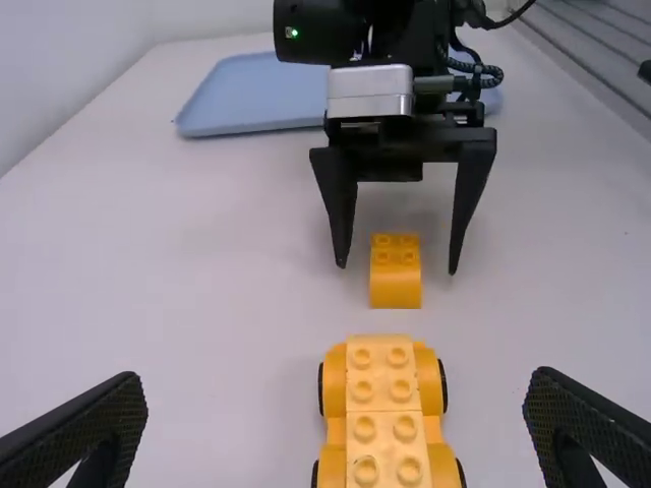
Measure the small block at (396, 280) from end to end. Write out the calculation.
True size ~ 5.0 cm
Opposite edges: (396, 233), (396, 308)
Size in the image = 308 - 233 = 75 px
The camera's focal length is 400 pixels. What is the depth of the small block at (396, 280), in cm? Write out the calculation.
Distance = focal length * true size / size in the image = 400 * 5.0 / 75 = 26.7 cm
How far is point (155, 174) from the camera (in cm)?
40.6
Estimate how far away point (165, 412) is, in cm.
21.3
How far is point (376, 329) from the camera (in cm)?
24.1
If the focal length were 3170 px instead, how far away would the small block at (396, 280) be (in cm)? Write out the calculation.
Distance = focal length * true size / size in the image = 3170 * 5.0 / 75 = 211.3 cm
